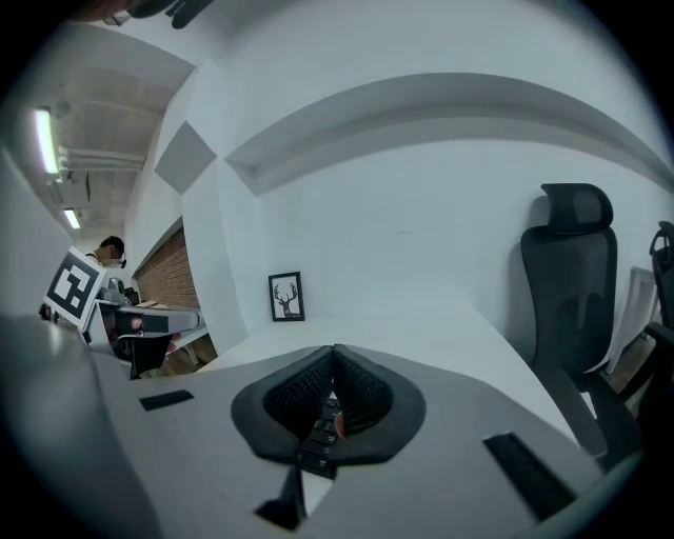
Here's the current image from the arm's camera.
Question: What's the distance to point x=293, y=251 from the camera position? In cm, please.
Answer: around 63.3 cm

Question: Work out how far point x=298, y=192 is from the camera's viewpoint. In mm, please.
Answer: around 583 mm

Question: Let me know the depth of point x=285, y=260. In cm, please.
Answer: around 65.3 cm

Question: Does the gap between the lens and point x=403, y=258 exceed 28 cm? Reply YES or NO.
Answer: YES

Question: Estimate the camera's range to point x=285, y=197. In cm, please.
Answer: around 60.5 cm

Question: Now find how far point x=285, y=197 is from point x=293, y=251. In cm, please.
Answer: around 22.4 cm

